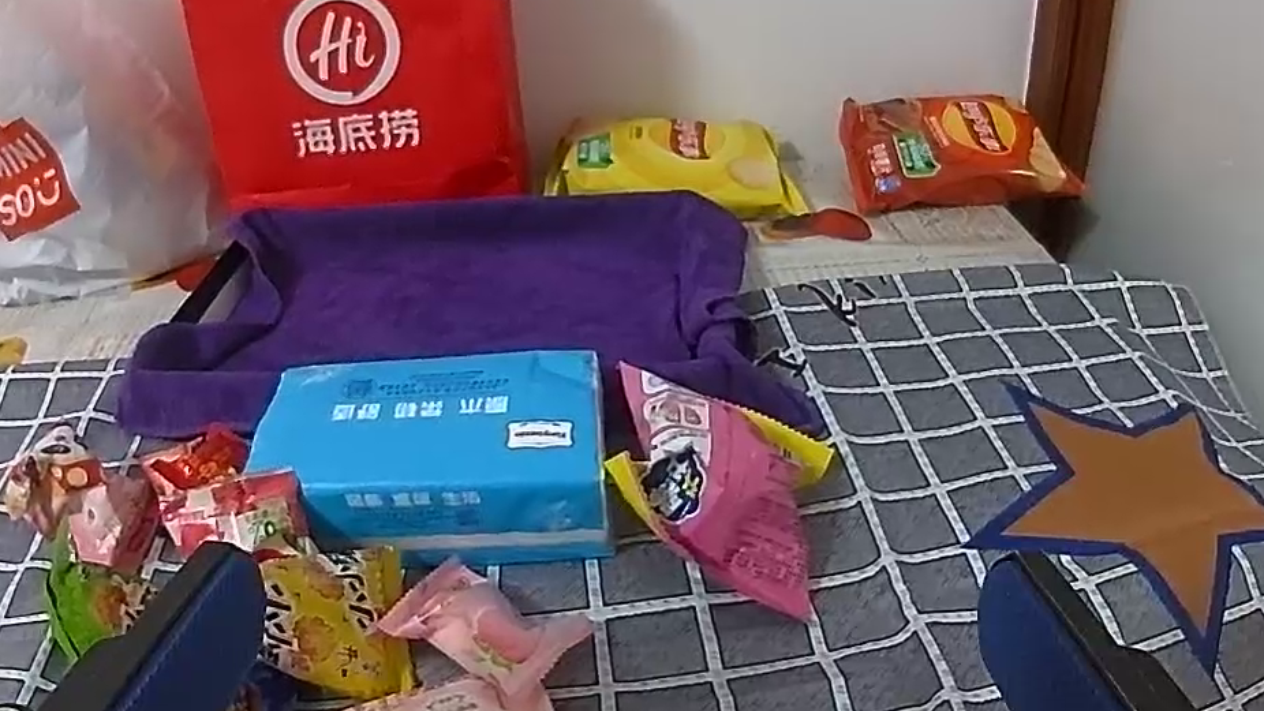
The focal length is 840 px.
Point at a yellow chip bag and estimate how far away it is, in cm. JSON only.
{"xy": [724, 161], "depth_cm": 62.2}
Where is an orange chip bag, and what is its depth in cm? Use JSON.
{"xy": [913, 148], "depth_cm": 63.3}
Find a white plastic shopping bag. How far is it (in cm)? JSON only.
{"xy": [56, 154], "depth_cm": 50.7}
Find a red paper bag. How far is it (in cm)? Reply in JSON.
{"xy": [351, 32], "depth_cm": 53.0}
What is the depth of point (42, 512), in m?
0.330
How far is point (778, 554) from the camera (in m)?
0.328
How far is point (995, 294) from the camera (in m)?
0.512
